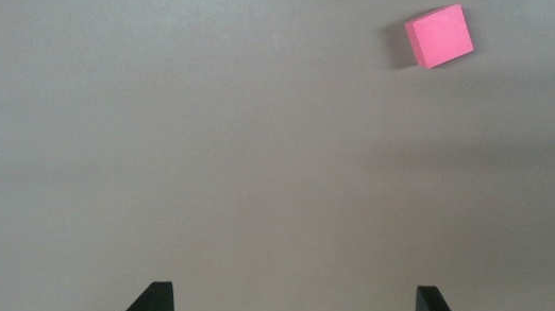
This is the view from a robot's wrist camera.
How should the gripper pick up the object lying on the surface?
Rotate the jaws to align with two opposite sides of the block, then close them gently.
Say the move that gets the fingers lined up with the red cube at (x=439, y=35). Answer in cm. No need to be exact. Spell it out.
Fifteen centimetres right, seventeen centimetres up
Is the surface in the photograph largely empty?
Yes, it is largely empty.
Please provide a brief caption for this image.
Pink cube on a plain grey surface
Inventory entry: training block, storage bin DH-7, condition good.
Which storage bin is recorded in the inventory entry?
DH-7
